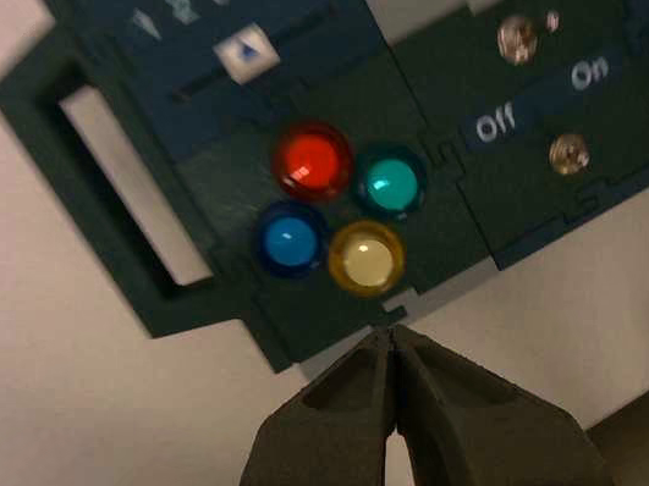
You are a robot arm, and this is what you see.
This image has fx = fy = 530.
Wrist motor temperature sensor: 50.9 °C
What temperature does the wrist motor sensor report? 50.9 °C
From the yellow button seen at [366, 260], how far is pixel [388, 371]? Measure in mm. 117
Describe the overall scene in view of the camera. A dark control board with a carrying handle lies on a pale surface, seen at an angle. It has a cluster of colored round buttons, a slider and a labeled switch area. The dark gripper fingers reach in from the bottom of the photo.
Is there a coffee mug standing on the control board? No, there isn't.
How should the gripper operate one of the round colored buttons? Press gently, straight down on its center.
